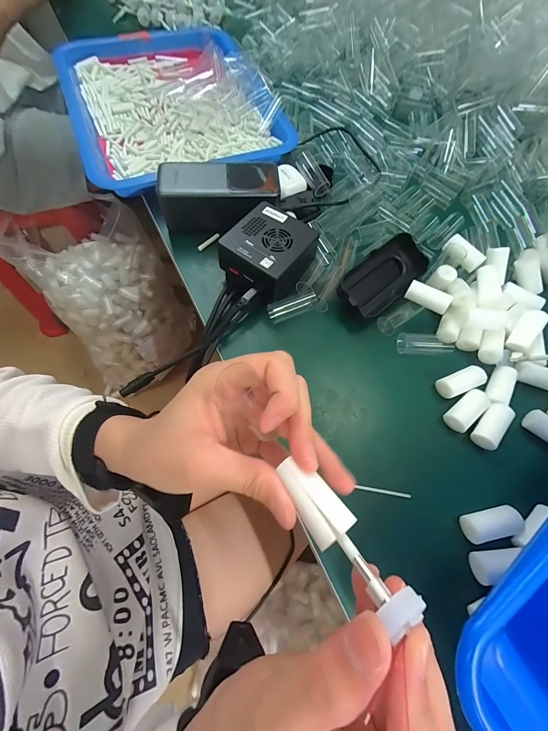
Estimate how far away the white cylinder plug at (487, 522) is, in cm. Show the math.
Edges: (462, 532), (522, 517)
Physical size ≈ 4.9 cm
Size in pixels = √((522 − 462)² + (532 − 517)²) = 62 px
Focal length ≈ 300 px
Depth = focal length × physical size / size in pixels = 300 × 4.9 / 62 = 23.7 cm
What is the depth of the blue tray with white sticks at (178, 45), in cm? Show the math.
Edges: (85, 173), (293, 125)
Physical size ≈ 30.1 cm
Size in pixels = √((293 − 85)² + (173 − 125)²) = 213 px
Depth = focal length × physical size / size in pixels = 300 × 30.1 / 213 = 42.4 cm
